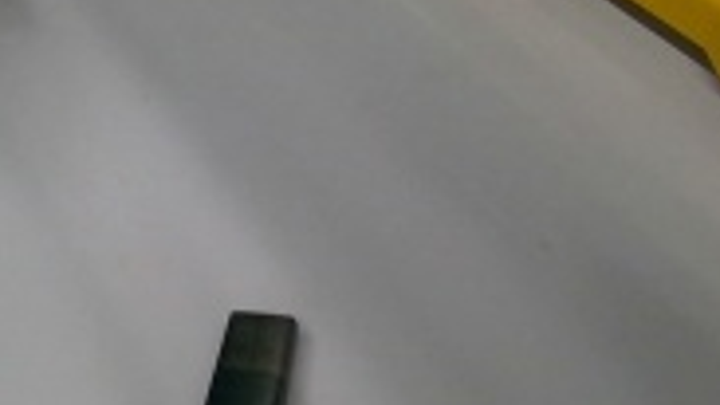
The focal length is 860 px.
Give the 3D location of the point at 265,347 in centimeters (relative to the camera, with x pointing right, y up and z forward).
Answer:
(-2.1, -3.3, 18.9)

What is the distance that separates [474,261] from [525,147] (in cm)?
3.8

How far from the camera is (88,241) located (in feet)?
0.729

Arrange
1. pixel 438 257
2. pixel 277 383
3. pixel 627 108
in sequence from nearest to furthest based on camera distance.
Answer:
pixel 277 383
pixel 438 257
pixel 627 108

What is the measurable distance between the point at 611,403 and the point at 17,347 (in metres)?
0.139

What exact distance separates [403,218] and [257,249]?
0.123 feet

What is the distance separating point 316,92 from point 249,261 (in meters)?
0.060

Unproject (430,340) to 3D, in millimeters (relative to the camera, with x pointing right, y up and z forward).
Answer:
(16, -32, 198)

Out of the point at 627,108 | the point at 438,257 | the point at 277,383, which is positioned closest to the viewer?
the point at 277,383

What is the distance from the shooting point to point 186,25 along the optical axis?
0.273 metres

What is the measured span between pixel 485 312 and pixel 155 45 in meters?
0.137

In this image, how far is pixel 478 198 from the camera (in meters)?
0.222

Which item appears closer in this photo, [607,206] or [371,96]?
[607,206]

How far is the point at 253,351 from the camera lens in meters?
0.189

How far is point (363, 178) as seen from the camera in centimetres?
22.8

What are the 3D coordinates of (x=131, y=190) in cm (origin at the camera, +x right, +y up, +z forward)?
(-6.3, 0.3, 23.2)

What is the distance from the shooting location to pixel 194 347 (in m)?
0.200

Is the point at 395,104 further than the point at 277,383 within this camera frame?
Yes

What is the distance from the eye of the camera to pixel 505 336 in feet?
0.646

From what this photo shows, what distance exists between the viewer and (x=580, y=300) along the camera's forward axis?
20.2cm

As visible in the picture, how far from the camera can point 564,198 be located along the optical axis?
0.220 meters

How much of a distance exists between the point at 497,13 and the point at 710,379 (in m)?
0.124

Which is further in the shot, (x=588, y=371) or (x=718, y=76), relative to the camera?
(x=718, y=76)
